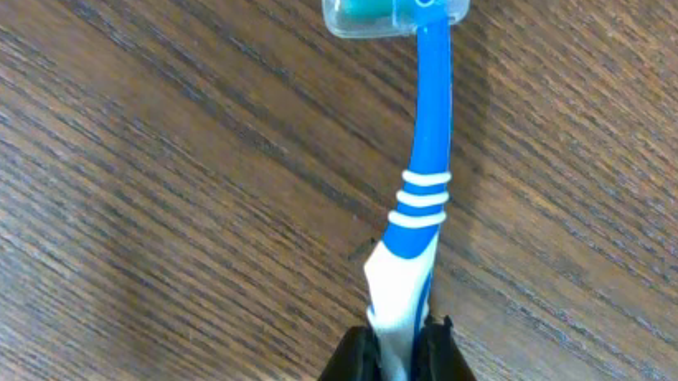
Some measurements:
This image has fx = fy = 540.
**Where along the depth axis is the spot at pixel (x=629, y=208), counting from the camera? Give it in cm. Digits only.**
10.0

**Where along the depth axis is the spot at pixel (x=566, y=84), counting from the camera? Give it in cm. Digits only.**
9.7

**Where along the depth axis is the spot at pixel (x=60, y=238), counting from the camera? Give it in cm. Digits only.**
9.8

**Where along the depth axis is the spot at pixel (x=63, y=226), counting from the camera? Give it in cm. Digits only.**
9.7

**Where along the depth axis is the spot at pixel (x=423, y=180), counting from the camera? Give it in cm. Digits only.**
8.6

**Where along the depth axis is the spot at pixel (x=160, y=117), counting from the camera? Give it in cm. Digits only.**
9.6

